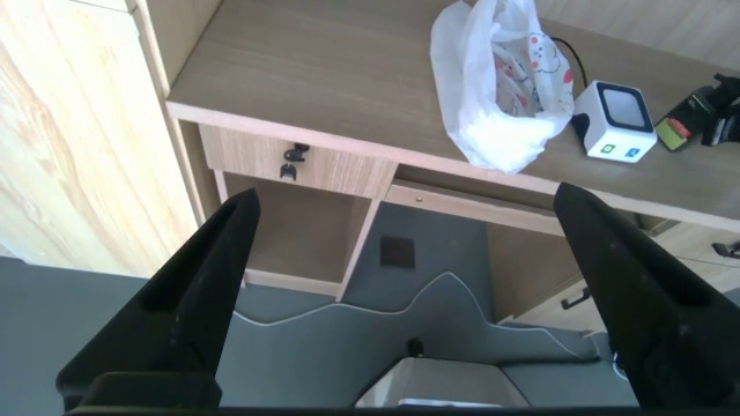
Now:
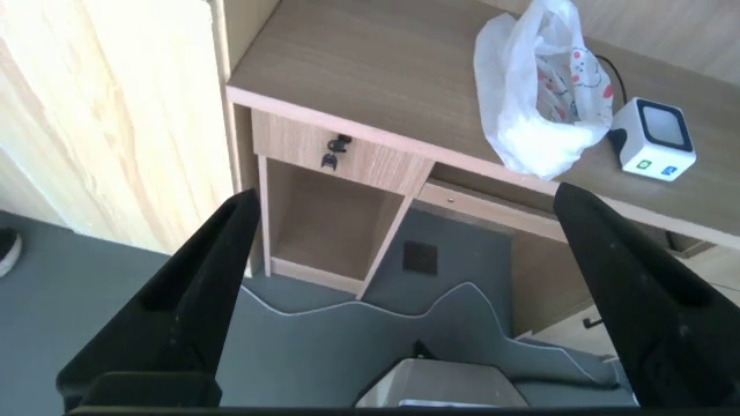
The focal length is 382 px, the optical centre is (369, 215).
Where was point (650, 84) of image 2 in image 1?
[609, 63]
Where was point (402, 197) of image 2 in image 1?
[370, 200]
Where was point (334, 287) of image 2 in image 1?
[312, 291]
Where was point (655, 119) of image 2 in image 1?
[615, 102]
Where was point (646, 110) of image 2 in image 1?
[607, 93]
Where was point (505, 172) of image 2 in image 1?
[471, 169]
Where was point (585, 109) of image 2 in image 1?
[546, 96]
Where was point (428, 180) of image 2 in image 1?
[393, 182]
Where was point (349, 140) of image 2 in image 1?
[307, 148]
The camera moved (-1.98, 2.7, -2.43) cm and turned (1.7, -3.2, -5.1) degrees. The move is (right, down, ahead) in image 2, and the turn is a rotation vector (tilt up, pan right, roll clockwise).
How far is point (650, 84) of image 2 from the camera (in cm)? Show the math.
Match in image 1: (609, 63)
Lens distortion: small
Without the rotation = (609, 63) rotated by (-1.7, 3.2, 5.1) degrees = (650, 94)
Shift in y = 94 - 84 = 10 px
Pixels from centre = 94 - 215 = -121 px
Depth = (focal length * move down - pixels from centre * move ahead) / shift = (382 * 2.7 - (-121) * (-2.43)) / 10 = (1031.4 - 294.03) / 10 = 737.37 / 10 = 73.7 cm
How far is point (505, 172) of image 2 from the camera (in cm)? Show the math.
Match in image 1: (471, 169)
Lens distortion: small
Without the rotation = (471, 169) rotated by (-1.7, 3.2, 5.1) degrees = (497, 190)
Shift in y = 190 - 172 = 18 px
Pixels from centre = 190 - 215 = -25 px
Depth = (focal length * move down - pixels from centre * move ahead) / shift = (382 * 2.7 - (-25) * (-2.43)) / 18 = (1031.4 - 60.75) / 18 = 970.65 / 18 = 53.9 cm
